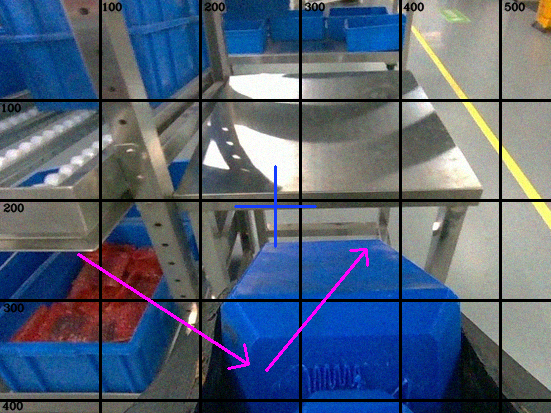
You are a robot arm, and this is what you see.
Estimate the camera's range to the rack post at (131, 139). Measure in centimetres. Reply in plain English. 61.7cm, roughly.
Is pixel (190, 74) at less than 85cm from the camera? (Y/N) N
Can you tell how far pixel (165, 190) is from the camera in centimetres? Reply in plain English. Around 69.4cm.
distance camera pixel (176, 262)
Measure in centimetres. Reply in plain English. The camera is 79.1cm from pixel (176, 262).
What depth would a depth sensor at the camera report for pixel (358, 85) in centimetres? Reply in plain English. Pixel (358, 85) sits about 112.5cm away.
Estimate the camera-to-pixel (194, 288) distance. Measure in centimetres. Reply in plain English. 85.0cm from the camera.
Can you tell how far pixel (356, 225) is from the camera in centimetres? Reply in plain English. Depth: 155.7cm.
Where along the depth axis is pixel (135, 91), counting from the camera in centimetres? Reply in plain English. The depth is 59.2cm.
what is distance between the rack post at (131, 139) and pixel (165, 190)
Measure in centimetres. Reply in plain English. Around 11.1cm, point to point.
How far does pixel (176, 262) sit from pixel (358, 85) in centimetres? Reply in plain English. ~71.4cm
